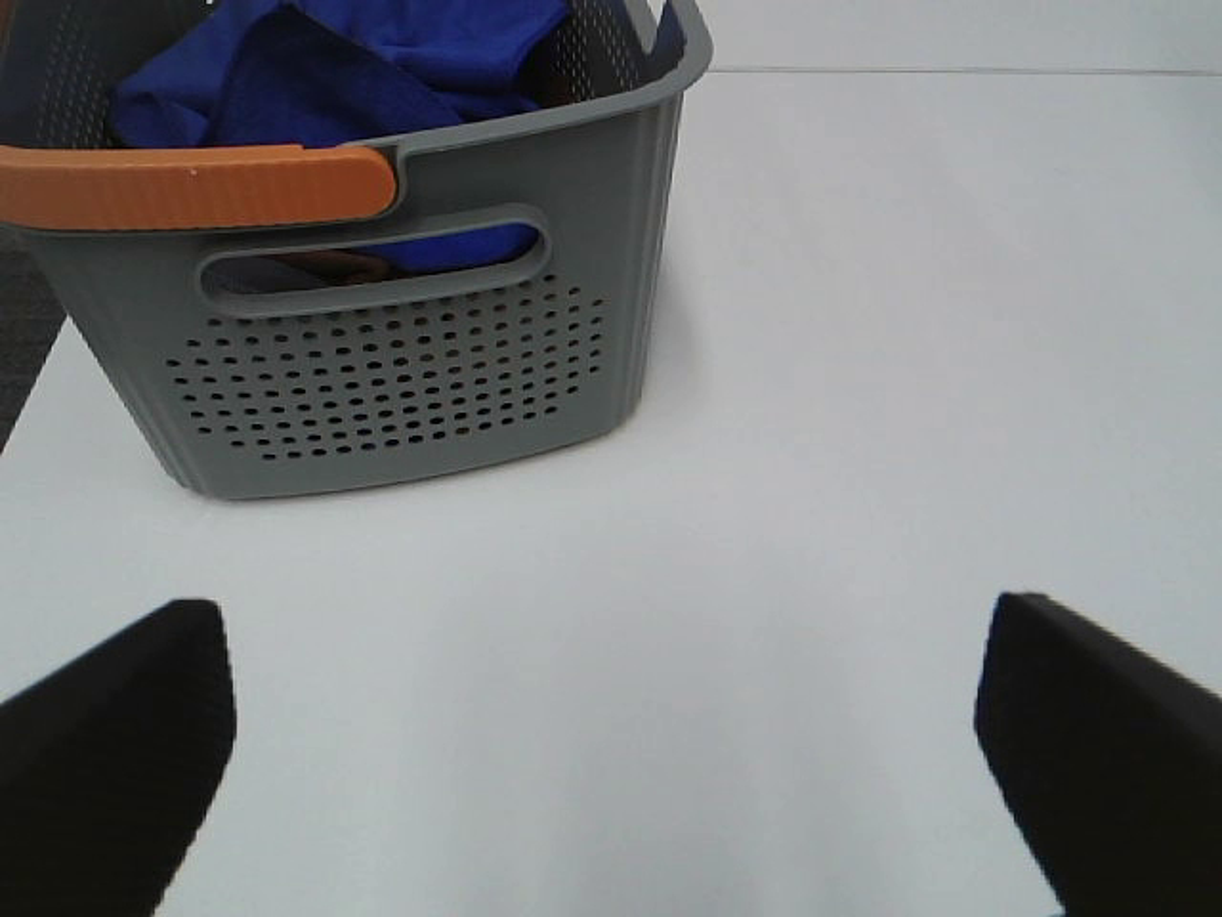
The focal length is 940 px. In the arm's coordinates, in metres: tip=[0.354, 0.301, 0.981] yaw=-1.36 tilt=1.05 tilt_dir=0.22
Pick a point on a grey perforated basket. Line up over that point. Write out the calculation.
Grey perforated basket: pixel (403, 365)
Where the gripper would land: below the picture
Error right in the picture ≈ -0.080 m
Error up in the picture ≈ 0.202 m
Picture right, in the arm's axes = (cos(yaw), sin(yaw)) = (cos(-1.36), sin(-1.36)) = (0.209, -0.978)
Picture up, in the arm's axes = (-sin(yaw), cos(yaw)) = (0.978, 0.209)
Move = error right × picture right + error up × picture up = -0.080 × (0.209, -0.978) + 0.202 × (0.978, 0.209) = (0.181, 0.120) m
Goal = tip + move = (0.354, 0.301) + (0.181, 0.120) = (0.535, 0.421) m
Distance to move = √(0.181² + 0.120²) = 0.217 m
Lined up already (within 0.02 m)? 0.217 ≥ 0.02, so no
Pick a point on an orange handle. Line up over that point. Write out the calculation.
Orange handle: pixel (193, 186)
Where the gripper would land: below the picture
Error right in the picture ≈ -0.126 m
Error up in the picture ≈ 0.185 m
Picture right, in the arm's axes = (cos(yaw), sin(yaw)) = (cos(-1.36), sin(-1.36)) = (0.209, -0.978)
Picture up, in the arm's axes = (-sin(yaw), cos(yaw)) = (0.978, 0.209)
Move = error right × picture right + error up × picture up = -0.126 × (0.209, -0.978) + 0.185 × (0.978, 0.209) = (0.155, 0.162) m
Goal = tip + move = (0.354, 0.301) + (0.155, 0.162) = (0.509, 0.463) m
Distance to move = √(0.155² + 0.162²) = 0.224 m
Lined up already (within 0.02 m)? 0.224 ≥ 0.02, so no
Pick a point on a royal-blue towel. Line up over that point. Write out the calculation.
Royal-blue towel: pixel (365, 65)
Where the gripper would land: below the picture
Error right in the picture ≈ -0.113 m
Error up in the picture ≈ 0.356 m
Picture right, in the arm's axes = (cos(yaw), sin(yaw)) = (cos(-1.36), sin(-1.36)) = (0.209, -0.978)
Picture up, in the arm's axes = (-sin(yaw), cos(yaw)) = (0.978, 0.209)
Move = error right × picture right + error up × picture up = -0.113 × (0.209, -0.978) + 0.356 × (0.978, 0.209) = (0.325, 0.185) m
Goal = tip + move = (0.354, 0.301) + (0.325, 0.185) = (0.679, 0.486) m
Distance to move = √(0.325² + 0.185²) = 0.374 m
Lined up already (within 0.02 m)? 0.374 ≥ 0.02, so no
